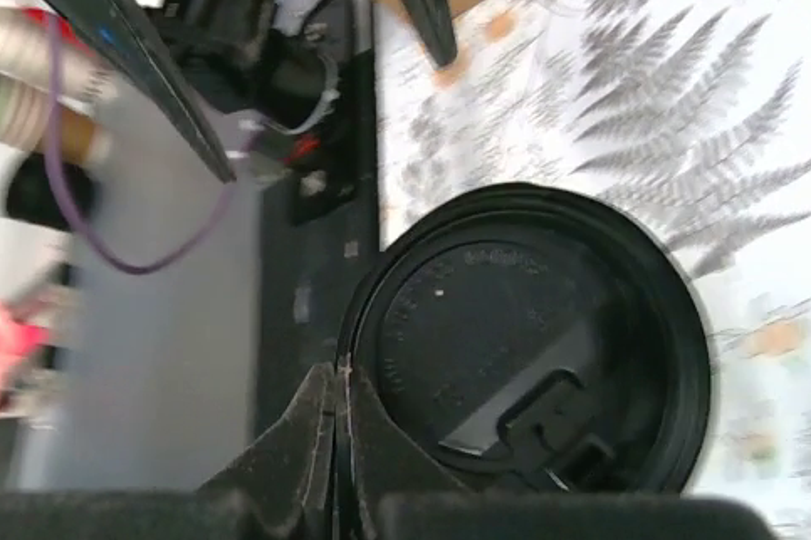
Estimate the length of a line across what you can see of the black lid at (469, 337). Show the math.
True size ≈ 9.1 cm
Edge pixels: (341, 337), (704, 337)
Size in the image = 704 - 341 = 363 px
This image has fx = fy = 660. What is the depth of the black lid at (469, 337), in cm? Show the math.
Distance = focal length × true size / size in the image = 660 × 9.1 / 363 = 16.5 cm
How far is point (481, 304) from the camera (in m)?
0.16
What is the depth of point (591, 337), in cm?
16.4
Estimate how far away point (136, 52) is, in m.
0.17
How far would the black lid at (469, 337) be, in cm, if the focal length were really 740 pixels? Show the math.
Distance = focal length × true size / size in the image = 740 × 9.1 / 363 = 18.6 cm
